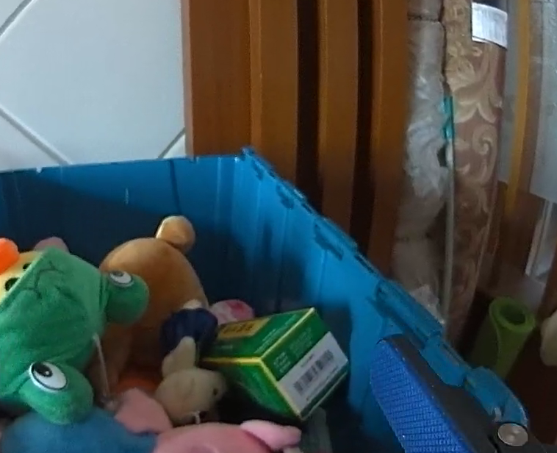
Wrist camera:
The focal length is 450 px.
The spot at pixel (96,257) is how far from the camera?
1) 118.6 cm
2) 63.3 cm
2
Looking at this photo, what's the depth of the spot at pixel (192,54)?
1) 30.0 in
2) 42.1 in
1
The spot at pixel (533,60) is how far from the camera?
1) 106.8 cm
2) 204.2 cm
1
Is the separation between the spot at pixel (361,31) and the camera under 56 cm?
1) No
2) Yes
1
